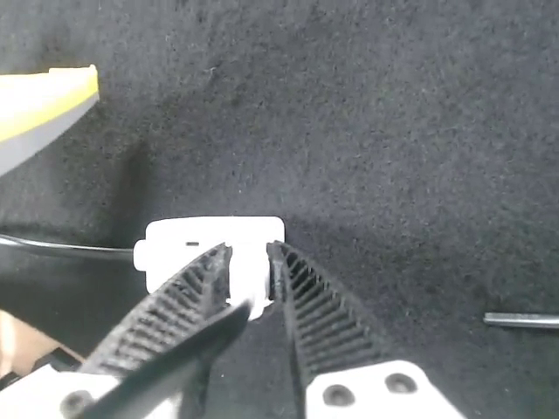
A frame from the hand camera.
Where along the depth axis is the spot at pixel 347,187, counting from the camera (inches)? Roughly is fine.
6 in.
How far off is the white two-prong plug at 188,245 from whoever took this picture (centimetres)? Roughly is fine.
14 cm.
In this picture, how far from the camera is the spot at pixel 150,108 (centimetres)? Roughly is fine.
16 cm.
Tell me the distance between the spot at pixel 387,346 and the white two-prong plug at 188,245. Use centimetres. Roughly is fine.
8 cm.
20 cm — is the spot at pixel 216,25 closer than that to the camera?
Yes.
